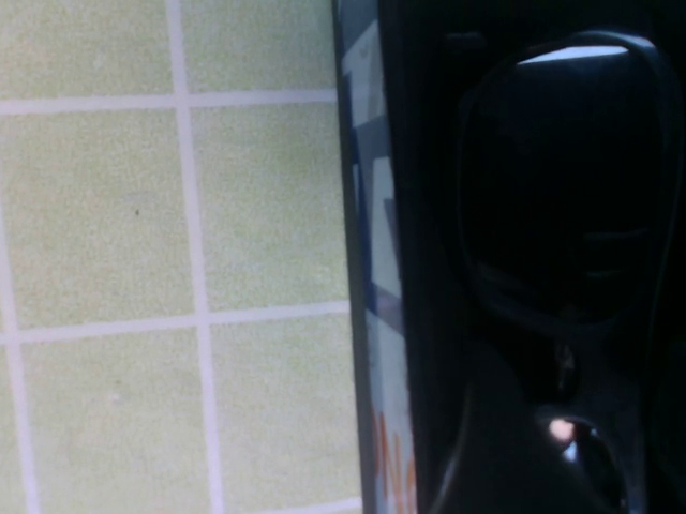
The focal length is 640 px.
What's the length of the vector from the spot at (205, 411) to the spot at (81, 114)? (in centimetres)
7
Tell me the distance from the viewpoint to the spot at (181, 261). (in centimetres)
14
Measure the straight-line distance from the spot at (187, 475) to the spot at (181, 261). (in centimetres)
5
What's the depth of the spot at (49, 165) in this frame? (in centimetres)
13
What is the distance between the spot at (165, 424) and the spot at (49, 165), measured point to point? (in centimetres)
6
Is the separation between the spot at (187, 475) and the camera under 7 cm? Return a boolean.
false
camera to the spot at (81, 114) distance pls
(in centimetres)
13
